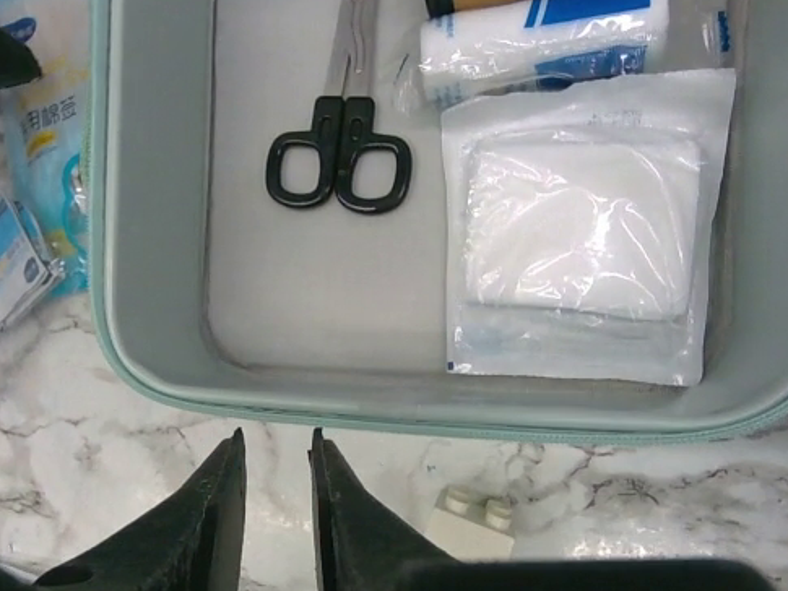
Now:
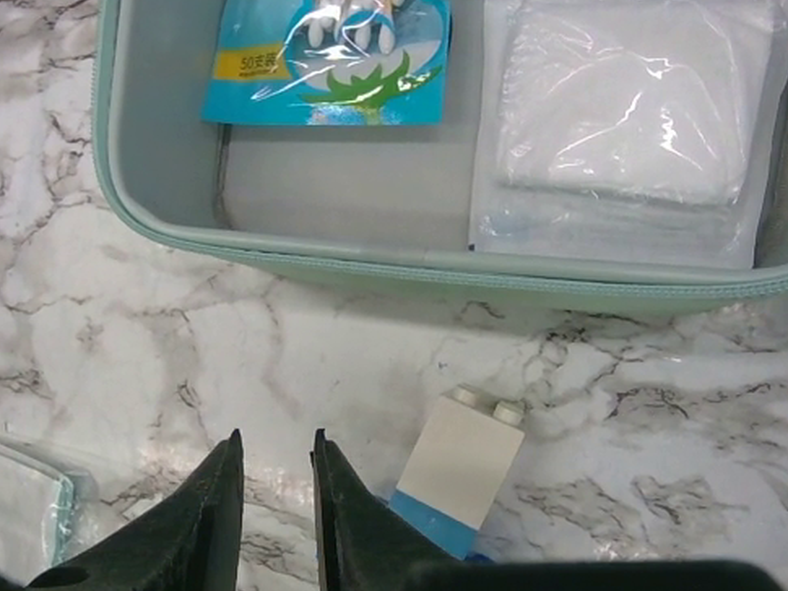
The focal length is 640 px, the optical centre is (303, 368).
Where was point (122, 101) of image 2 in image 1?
[116, 270]
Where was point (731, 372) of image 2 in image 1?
[692, 460]
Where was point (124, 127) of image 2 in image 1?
[119, 293]
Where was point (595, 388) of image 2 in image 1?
[572, 481]
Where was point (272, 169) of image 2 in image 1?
[253, 293]
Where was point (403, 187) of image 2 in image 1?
[380, 307]
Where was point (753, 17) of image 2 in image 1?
[681, 159]
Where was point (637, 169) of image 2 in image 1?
[593, 293]
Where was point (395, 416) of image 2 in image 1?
hidden
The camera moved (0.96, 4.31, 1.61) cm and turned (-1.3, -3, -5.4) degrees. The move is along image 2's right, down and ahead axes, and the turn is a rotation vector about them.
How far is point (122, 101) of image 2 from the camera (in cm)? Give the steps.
In image 1: (116, 270)
Lens distortion: small
Without the rotation = (116, 270) rotated by (1.3, 3, 5.4) degrees = (162, 241)
Disparity in y = 241 - 101 = 140 px
Pixels from centre = 241 - 368 = -127 px
Depth = (focal length * move down - pixels from centre * move ahead) / disparity = (640 * 4.31 - (-127) * 1.61) / 140 = (2758.4 - (-204.47)) / 140 = 2962.87 / 140 = 21.2 cm
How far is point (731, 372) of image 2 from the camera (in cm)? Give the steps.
In image 1: (692, 460)
Lens distortion: small
Without the rotation = (692, 460) rotated by (1.3, 3, 5.4) degrees = (728, 487)
Disparity in y = 487 - 372 = 115 px
Pixels from centre = 487 - 368 = 119 px
Depth = (focal length * move down - pixels from centre * move ahead) / disparity = (640 * 4.31 - 119 * 1.61) / 115 = (2758.4 - 191.59) / 115 = 2566.81 / 115 = 22.3 cm
